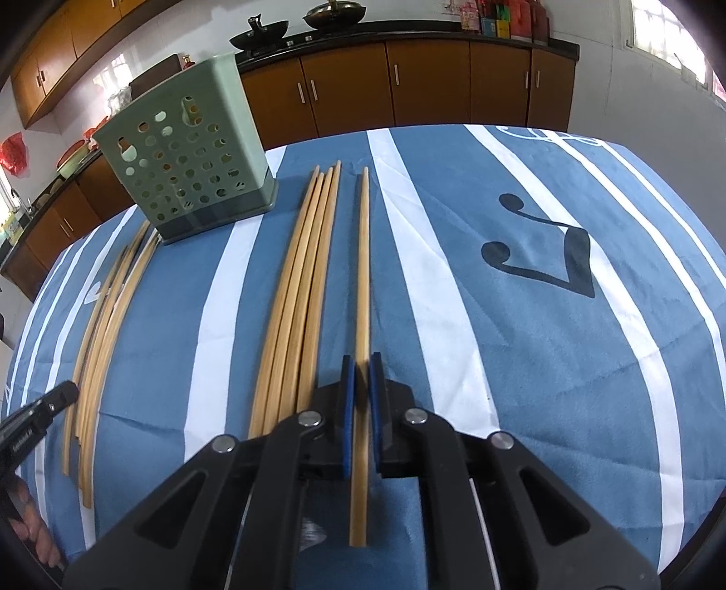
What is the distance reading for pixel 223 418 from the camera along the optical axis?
0.395ft

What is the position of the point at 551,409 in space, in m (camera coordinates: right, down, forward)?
(0.089, 0.053, 0.101)

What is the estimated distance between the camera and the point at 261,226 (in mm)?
211

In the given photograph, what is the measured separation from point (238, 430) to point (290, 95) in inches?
51.60

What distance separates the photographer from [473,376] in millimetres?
118

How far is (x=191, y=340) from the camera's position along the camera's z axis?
0.500 feet

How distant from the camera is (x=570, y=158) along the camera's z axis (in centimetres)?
24.1

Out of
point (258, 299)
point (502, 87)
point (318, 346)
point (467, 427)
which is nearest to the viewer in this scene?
point (467, 427)

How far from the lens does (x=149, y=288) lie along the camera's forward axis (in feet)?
0.628

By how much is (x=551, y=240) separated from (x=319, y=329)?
6.60 inches

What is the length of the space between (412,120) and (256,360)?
139.0cm

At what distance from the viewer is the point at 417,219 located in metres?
0.189

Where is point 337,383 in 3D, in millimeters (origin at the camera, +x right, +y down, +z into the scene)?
(-9, 33, 101)

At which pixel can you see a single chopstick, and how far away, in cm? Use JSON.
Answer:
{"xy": [363, 272], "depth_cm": 16.1}

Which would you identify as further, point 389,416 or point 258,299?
point 258,299

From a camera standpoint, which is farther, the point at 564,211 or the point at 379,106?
the point at 379,106

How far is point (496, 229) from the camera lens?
0.175 m

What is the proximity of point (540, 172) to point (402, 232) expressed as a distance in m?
0.178
